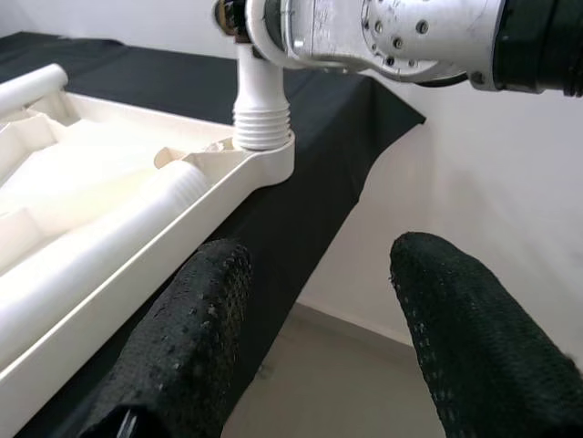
* **sensor-to-surface at (218,276) distance:** 7.6 cm
* **depth order the surface at (373,125) vs the surface at (134,241) - farther:** the surface at (373,125)
* **more remote of the surface at (340,142) and the surface at (517,246):** the surface at (517,246)
* **which nearer the surface at (476,203) or the surface at (240,218):** the surface at (240,218)
